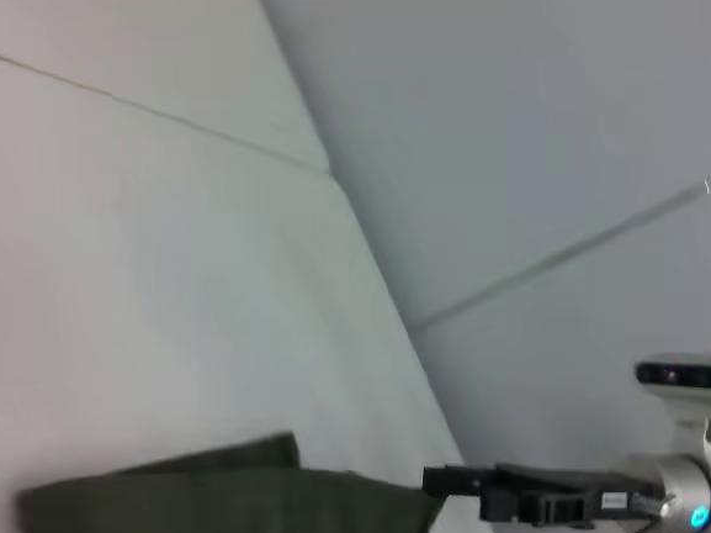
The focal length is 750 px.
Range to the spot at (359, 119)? approximately 88.4 cm
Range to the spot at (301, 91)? approximately 91.4 cm
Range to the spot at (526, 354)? approximately 81.6 cm
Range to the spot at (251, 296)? approximately 58.0 cm
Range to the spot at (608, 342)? approximately 78.3 cm
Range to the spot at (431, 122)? approximately 85.0 cm
